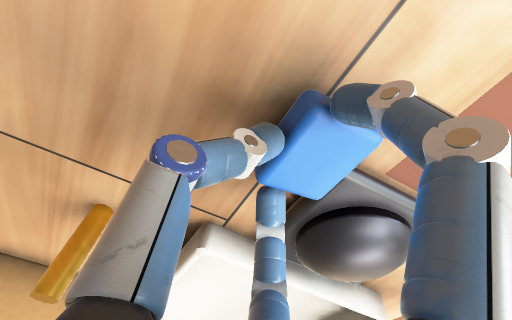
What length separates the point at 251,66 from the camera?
0.138 meters

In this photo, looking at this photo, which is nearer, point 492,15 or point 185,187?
point 185,187

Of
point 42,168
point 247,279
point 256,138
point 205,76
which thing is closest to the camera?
point 256,138

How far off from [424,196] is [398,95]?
43mm

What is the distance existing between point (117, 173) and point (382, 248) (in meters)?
0.203

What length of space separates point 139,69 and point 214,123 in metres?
0.051

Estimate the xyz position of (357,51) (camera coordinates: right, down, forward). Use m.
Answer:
(0.051, -0.054, 0.129)

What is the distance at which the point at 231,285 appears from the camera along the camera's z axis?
0.956 feet

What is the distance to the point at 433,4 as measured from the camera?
11.4 cm

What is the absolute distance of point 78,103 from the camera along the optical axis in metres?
0.161

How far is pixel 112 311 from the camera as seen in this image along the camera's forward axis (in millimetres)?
47

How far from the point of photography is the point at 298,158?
0.135 meters

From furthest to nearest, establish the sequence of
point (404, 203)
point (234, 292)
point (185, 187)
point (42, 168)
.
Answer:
point (234, 292) > point (42, 168) > point (404, 203) > point (185, 187)

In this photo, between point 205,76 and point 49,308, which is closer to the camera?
point 205,76

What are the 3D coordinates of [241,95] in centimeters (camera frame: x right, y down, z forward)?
(-0.8, -3.7, 14.9)

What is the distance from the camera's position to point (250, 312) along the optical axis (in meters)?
0.117

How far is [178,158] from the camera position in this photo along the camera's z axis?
80 mm

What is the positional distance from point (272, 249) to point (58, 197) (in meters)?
0.199

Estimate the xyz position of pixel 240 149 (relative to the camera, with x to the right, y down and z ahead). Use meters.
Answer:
(-0.006, -0.004, 0.101)

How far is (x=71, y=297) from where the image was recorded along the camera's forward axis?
49 mm

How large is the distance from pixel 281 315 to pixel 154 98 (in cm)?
13.4

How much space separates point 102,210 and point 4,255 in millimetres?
183
